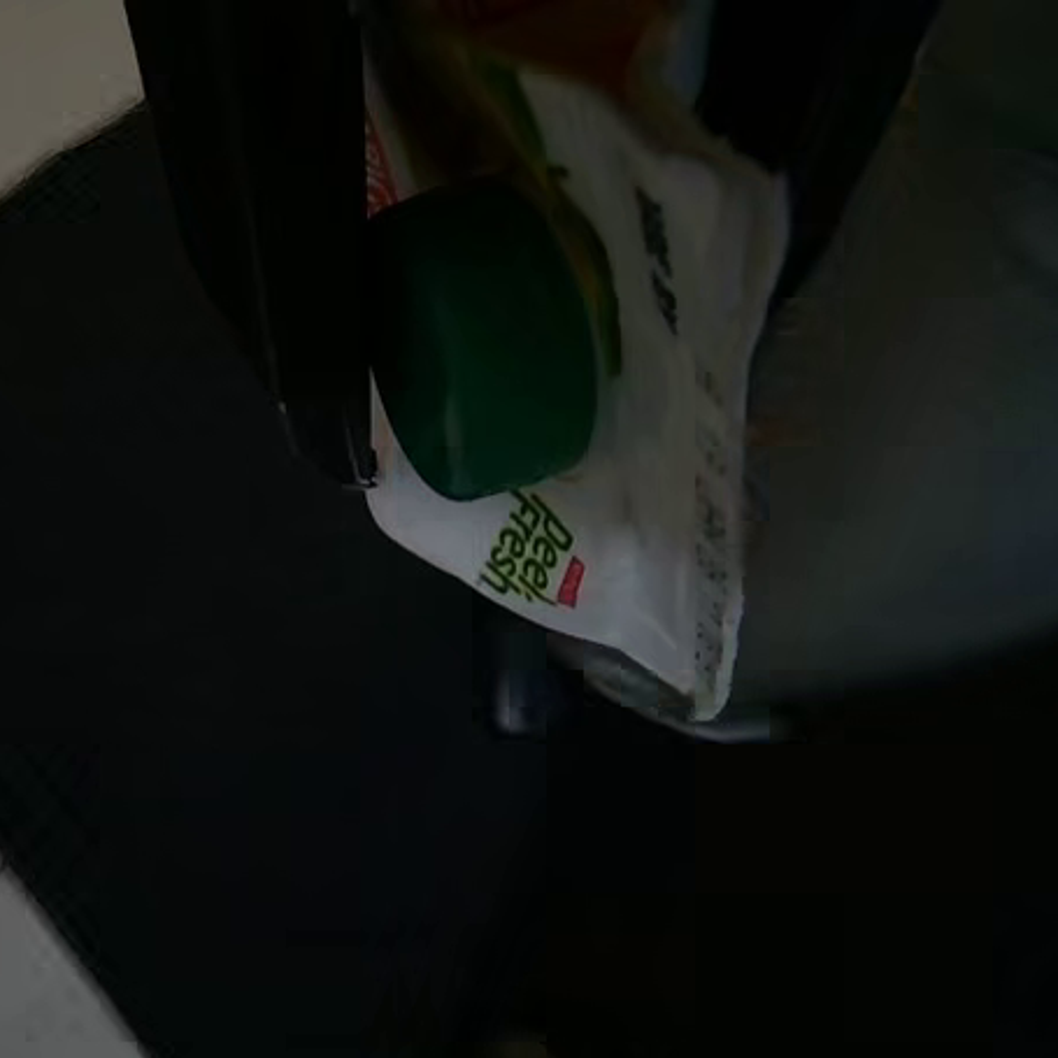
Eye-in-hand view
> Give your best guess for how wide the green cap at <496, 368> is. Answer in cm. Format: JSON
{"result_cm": 2.0}
